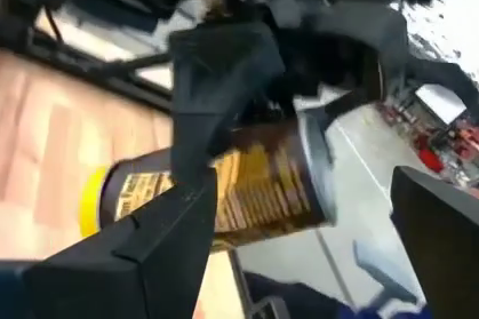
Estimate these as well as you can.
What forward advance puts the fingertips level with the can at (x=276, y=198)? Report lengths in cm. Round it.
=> In the gripper's forward direction, the gap from the tips to the can at (x=276, y=198) measures 3 cm.
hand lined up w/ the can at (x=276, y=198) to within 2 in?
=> Yes.
